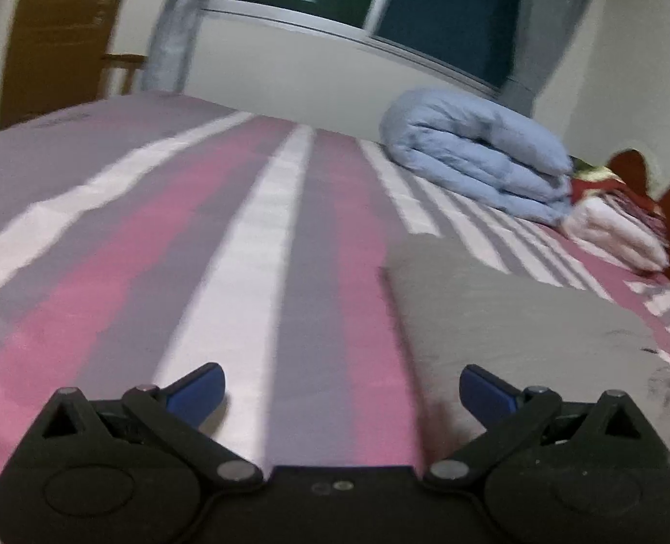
<question>Out of the spot at pixel x=128, y=295 and the spot at pixel x=644, y=206, which one is the farther away?</question>
<answer>the spot at pixel x=644, y=206</answer>
<question>Out of the spot at pixel x=371, y=257 and the spot at pixel x=349, y=302, which one is the farther away?</question>
<answer>the spot at pixel x=371, y=257</answer>
<question>Out of the spot at pixel x=525, y=3 and the spot at pixel x=227, y=110, which one is the farther away?</question>
<answer>the spot at pixel x=525, y=3</answer>
<question>i need the depth for the spot at pixel x=49, y=147
Give it in cm. No need to be exact. Spell it out.</question>
<answer>forty centimetres</answer>
<question>Q: distance between the spot at pixel x=525, y=3 and the spot at pixel x=349, y=302 in cm? No need to be exact. Spell it out.</question>
<answer>two hundred two centimetres</answer>
